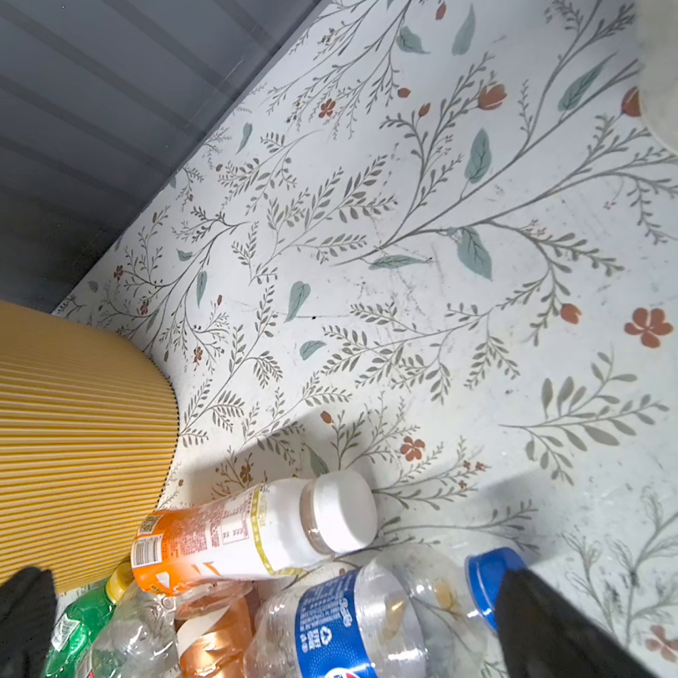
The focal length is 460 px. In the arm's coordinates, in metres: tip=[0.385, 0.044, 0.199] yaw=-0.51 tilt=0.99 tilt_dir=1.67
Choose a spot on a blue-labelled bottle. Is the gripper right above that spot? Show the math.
Blue-labelled bottle: pixel (374, 638)
Spot straight below the gripper: (514, 523)
Gap right in the image ~ -0.052 m
Gap up in the image ~ -0.045 m
Image right, in the arm's axes = (cos(yaw), sin(yaw)) = (cos(-0.51), sin(-0.51)) = (0.873, -0.488)
Image up, in the arm's axes = (-sin(yaw), cos(yaw)) = (0.488, 0.873)
Move = gap right * image right + gap up * image up = -0.052 * (0.873, -0.488) + (-0.045) * (0.488, 0.873) = (-0.067, -0.014) m
New position = tip + move = (0.385, 0.044) + (-0.067, -0.014) = (0.318, 0.030) m
Distance to move = sqrt((-0.067)**2 + (-0.014)**2) = 0.068 m
Lined up (within 0.02 m)? 0.068 >= 0.02, so no
